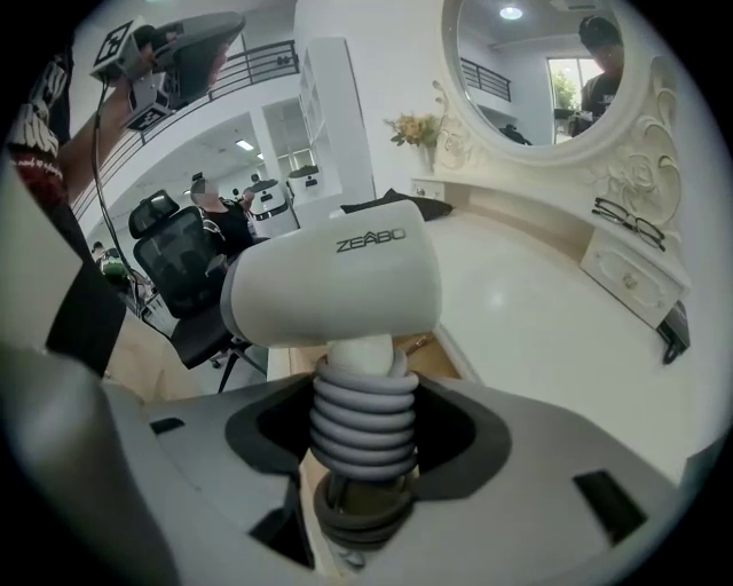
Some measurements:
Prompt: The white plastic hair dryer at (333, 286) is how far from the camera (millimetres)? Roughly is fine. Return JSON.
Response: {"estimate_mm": 66}

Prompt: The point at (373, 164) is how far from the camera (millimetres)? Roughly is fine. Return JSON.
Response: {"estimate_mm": 1030}

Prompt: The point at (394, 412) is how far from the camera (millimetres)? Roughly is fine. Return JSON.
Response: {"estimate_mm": 65}

